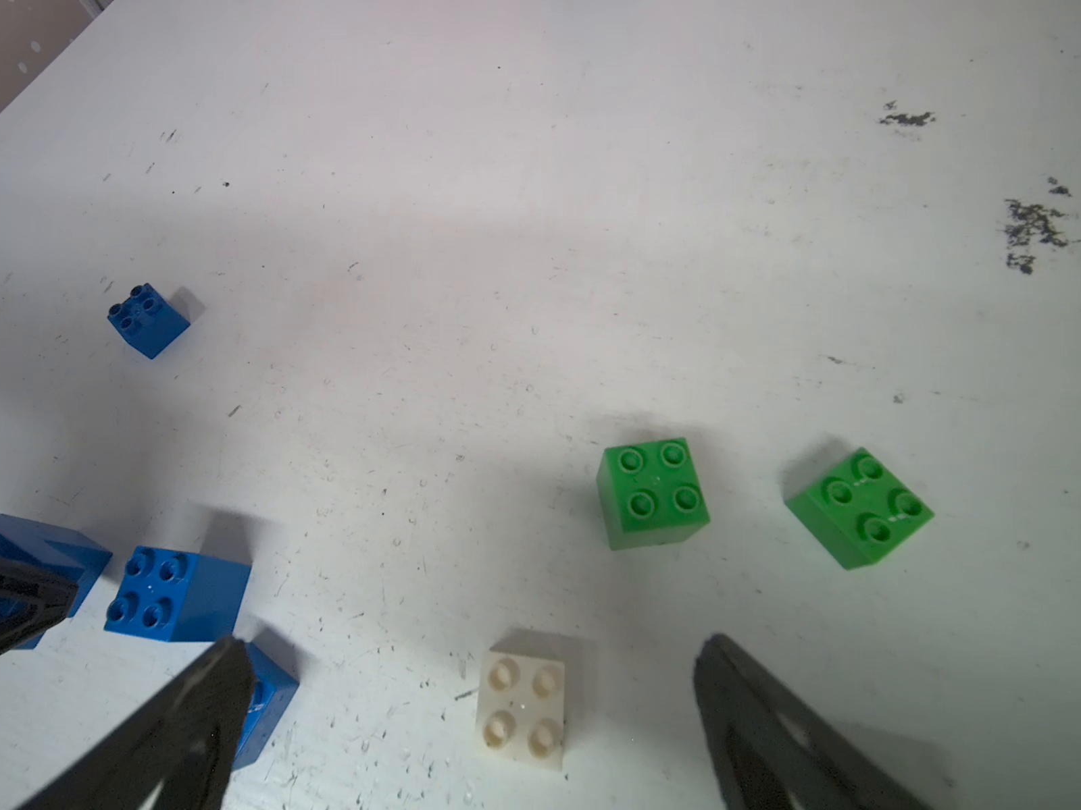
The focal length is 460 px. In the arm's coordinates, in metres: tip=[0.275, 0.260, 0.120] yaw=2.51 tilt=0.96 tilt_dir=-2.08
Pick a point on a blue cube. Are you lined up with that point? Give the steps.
Blue cube: pixel (275, 684)
Going straight down, the gripper lands at: (517, 660)
Offset right in the image ≈ -0.099 m
Offset up in the image ≈ -0.009 m
Image right, in the arm's axes = (cos(yaw), sin(yaw)) = (cos(2.51), sin(2.51)) = (-0.807, 0.590)
Image up, in the arm's axes = (-sin(yaw), cos(yaw)) = (-0.590, -0.807)
Move = offset right · image right + offset up · image up = -0.099 · (-0.807, 0.590) + (-0.009) · (-0.590, -0.807) = (0.085, -0.051) m
Target = tip + move = (0.275, 0.260) + (0.085, -0.051) = (0.360, 0.209) m
Distance to move = √(0.085² + (-0.051)²) = 0.099 m
Lined up (within 0.02 m)? 0.099 ≥ 0.02, so no
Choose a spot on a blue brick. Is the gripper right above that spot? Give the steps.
Blue brick: pixel (176, 600)
Going straight down, the gripper lands at: (517, 660)
Offset right in the image ≈ -0.134 m
Offset up in the image ≈ 0.019 m
Image right, in the arm's axes = (cos(yaw), sin(yaw)) = (cos(2.51), sin(2.51)) = (-0.807, 0.590)
Image up, in the arm's axes = (-sin(yaw), cos(yaw)) = (-0.590, -0.807)
Move = offset right · image right + offset up · image up = -0.134 · (-0.807, 0.590) + 0.019 · (-0.590, -0.807) = (0.097, -0.094) m
Target = tip + move = (0.275, 0.260) + (0.097, -0.094) = (0.372, 0.166) m
Distance to move = √(0.097² + (-0.094)²) = 0.135 m
Lined up (within 0.02 m)? 0.135 ≥ 0.02, so no
